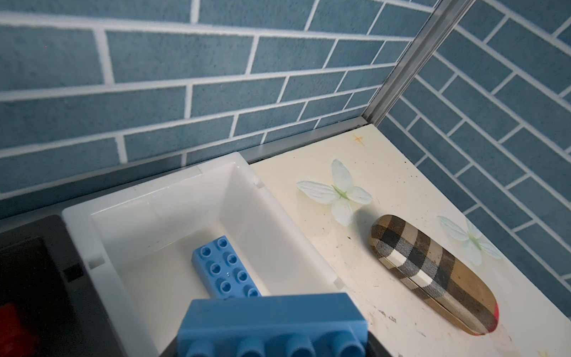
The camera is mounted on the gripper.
Does the blue brick at pixel (272,341) or the white bin at pixel (169,206) sit farther from the camera? Tell me briefly.
That's the white bin.
How far off is the surface at (538,179) from whoever took this picture? No need to be exact. Tell me briefly.
398 mm or so.
Taking depth into account, what's the distance between the white bin at pixel (169,206) and the surface at (300,261)? No need to be exact. Tell me briefly.
Estimated: 102 mm.
How far would I have to move to get from the surface at (538,179) to the plaid case at pixel (436,274) in a straight line? No need to be exact. Tell me briefly.
About 288 mm.
The plaid case at pixel (436,274) and the surface at (86,88): which is further from the camera? Tell me briefly.
That's the plaid case at pixel (436,274).
What depth does the camera see the surface at (462,42) at? No need to be exact. Tell me briefly.
Its depth is about 428 mm.
Estimate how far from the lens the surface at (189,294) is. No need to be exact. Tell me briefly.
Somewhere near 188 mm.
What's the additional depth of the surface at (479,326) compared with the surface at (355,345)? No need to be exact. Tell me briefly.
by 187 mm
